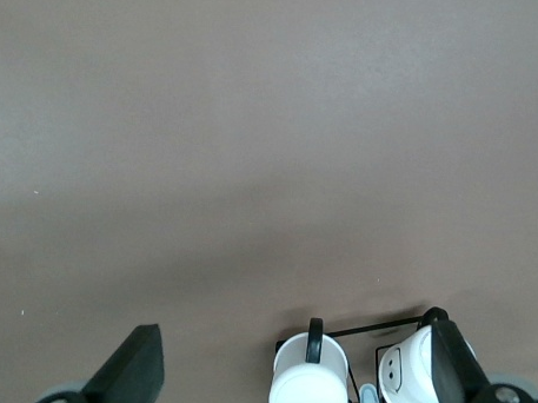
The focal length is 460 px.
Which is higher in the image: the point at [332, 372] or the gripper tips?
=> the gripper tips
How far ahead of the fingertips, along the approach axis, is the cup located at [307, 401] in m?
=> around 0.298 meters
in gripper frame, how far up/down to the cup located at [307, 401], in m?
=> 0.230 meters down
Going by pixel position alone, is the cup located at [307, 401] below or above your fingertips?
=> below
